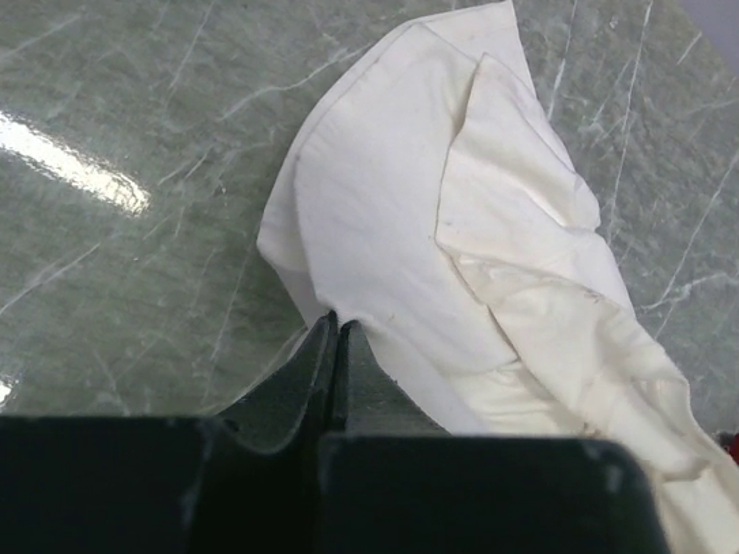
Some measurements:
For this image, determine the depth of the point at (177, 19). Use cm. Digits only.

32.1

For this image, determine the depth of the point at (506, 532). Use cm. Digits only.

3.0

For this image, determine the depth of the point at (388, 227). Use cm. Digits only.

37.5

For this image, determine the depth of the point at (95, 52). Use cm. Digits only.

30.0

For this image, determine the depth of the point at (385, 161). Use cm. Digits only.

38.3

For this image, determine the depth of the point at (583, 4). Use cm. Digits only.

49.9

